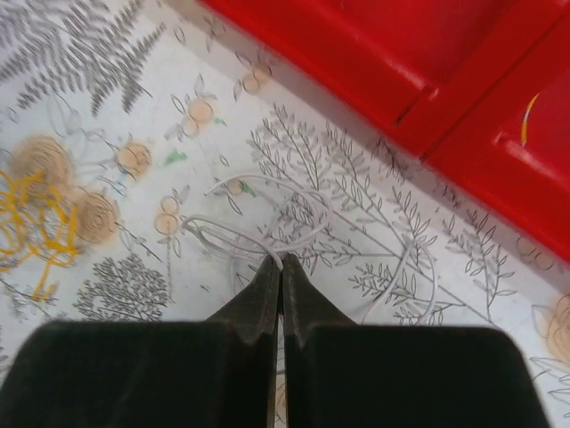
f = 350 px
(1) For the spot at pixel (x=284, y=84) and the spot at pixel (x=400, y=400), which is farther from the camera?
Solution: the spot at pixel (x=284, y=84)
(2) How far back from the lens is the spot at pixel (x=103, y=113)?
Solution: 0.186 meters
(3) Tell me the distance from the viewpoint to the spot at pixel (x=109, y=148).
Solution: 0.186 meters
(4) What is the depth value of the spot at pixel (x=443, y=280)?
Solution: 0.165 meters
